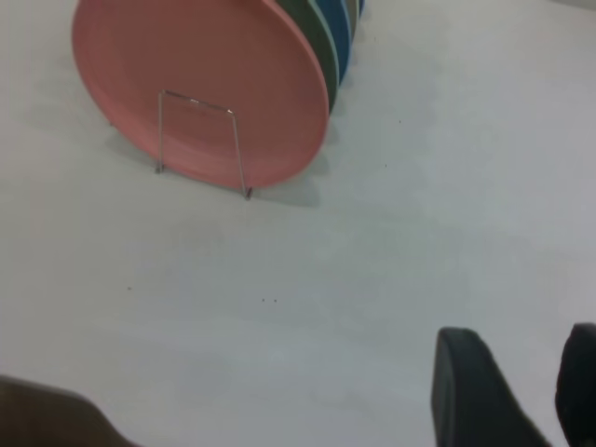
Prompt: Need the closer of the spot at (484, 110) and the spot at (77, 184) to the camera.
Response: The spot at (77, 184).

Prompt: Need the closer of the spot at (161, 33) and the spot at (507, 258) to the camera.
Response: The spot at (161, 33).

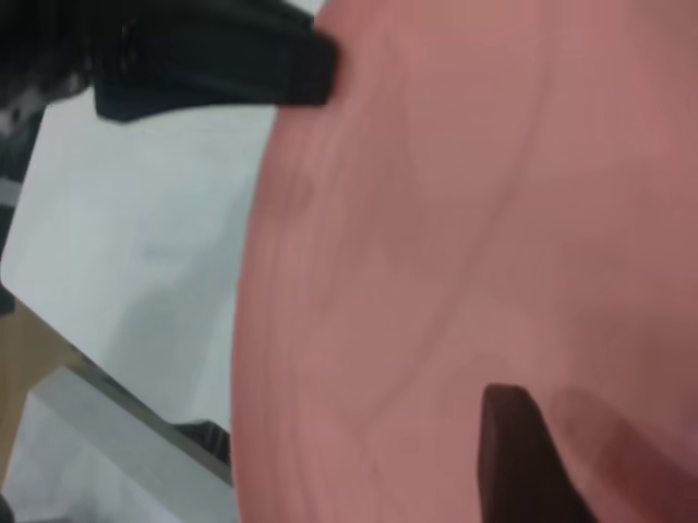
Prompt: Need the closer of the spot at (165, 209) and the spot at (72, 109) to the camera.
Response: The spot at (165, 209).

